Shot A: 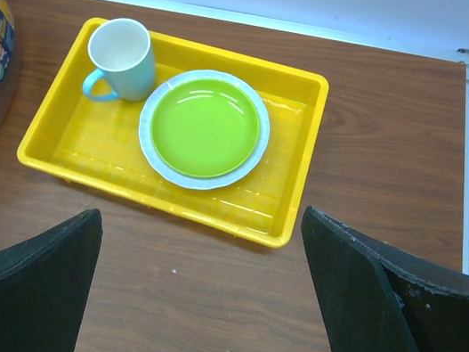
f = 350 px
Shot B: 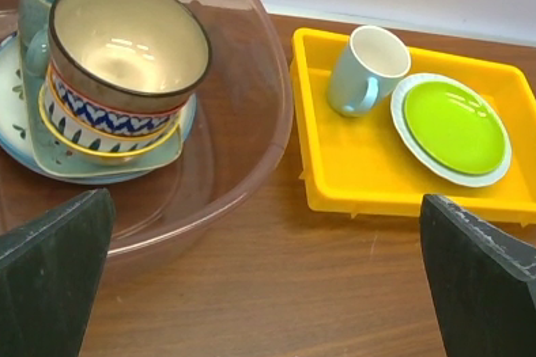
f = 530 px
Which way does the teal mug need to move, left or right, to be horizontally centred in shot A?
Right.
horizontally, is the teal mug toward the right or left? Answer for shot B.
Right.
